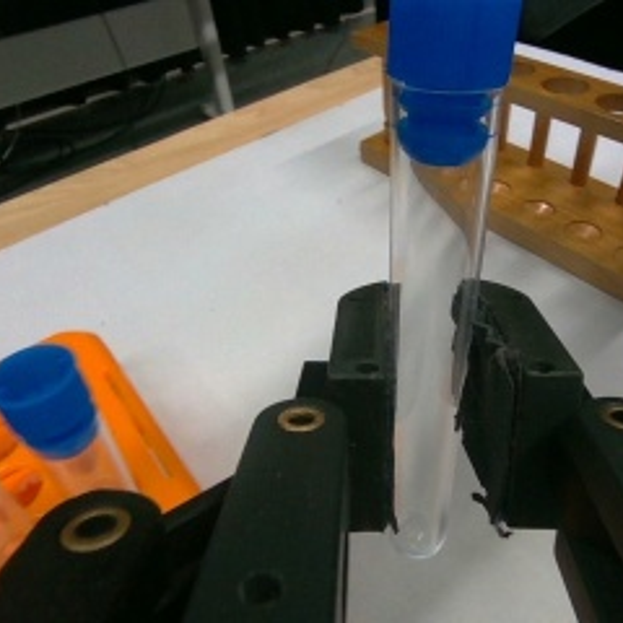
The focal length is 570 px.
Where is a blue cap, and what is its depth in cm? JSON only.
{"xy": [35, 385], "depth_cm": 10.3}
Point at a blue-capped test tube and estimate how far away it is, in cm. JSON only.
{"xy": [450, 45], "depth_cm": 5.3}
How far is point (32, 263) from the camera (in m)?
0.33
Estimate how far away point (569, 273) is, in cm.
29.7
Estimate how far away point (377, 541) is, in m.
0.20
